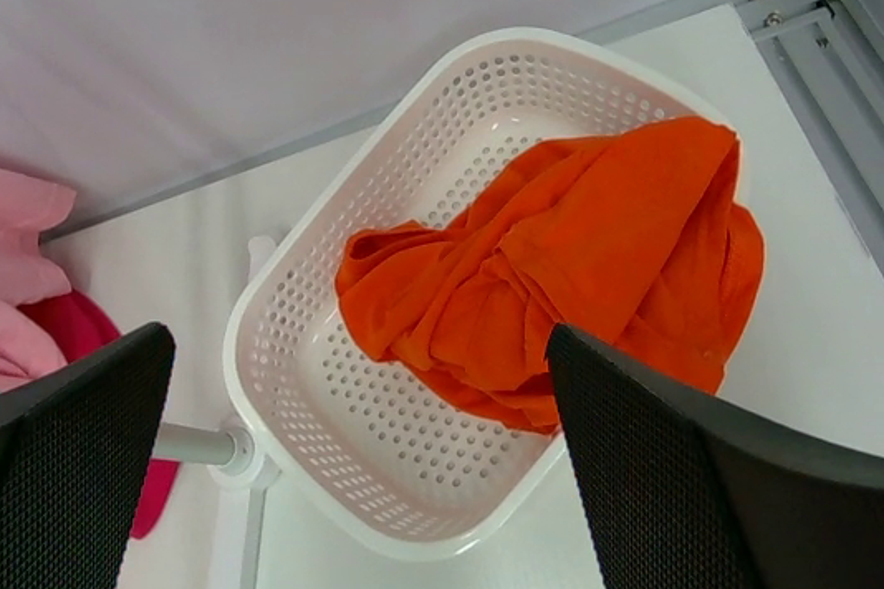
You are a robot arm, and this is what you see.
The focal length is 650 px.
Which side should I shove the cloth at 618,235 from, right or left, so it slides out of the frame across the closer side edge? left
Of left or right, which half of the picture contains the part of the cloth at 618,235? right
